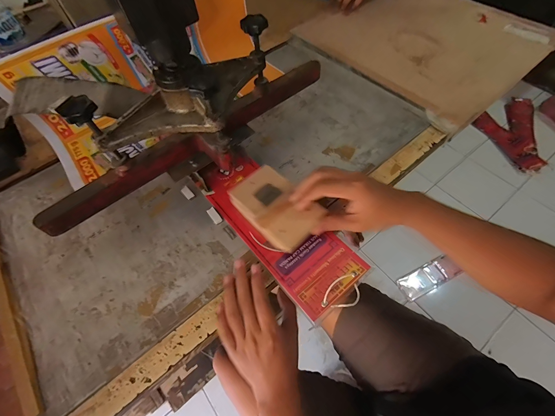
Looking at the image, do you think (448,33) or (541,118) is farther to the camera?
(541,118)

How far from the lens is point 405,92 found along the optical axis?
1.794 feet

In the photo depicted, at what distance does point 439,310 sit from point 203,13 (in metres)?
1.39

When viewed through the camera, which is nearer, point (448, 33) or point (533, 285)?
point (533, 285)

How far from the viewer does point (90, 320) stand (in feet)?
1.16

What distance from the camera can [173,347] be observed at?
335 mm

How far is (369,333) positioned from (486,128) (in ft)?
5.97

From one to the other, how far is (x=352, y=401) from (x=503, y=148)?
182.7 centimetres

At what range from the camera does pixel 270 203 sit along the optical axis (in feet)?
1.26

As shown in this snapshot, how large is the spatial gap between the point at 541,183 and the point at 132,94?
200.7 cm

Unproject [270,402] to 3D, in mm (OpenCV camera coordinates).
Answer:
(-9, 248, 342)

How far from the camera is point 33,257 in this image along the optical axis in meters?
0.41

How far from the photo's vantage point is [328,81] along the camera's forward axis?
58.8 cm

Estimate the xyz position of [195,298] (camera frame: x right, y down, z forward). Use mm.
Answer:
(-111, 122, 362)

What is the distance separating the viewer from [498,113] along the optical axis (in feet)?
5.84

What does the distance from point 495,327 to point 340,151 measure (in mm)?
1173

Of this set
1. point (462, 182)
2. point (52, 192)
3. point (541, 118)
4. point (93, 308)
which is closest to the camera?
point (93, 308)

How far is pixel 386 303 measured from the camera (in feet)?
1.83

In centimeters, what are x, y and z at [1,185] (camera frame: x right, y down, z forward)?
(-49.1, -4.1, 47.9)

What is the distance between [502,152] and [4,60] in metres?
2.16

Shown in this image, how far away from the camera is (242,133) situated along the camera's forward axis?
1.525 feet

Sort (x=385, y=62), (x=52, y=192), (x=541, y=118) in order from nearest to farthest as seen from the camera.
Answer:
(x=52, y=192), (x=385, y=62), (x=541, y=118)
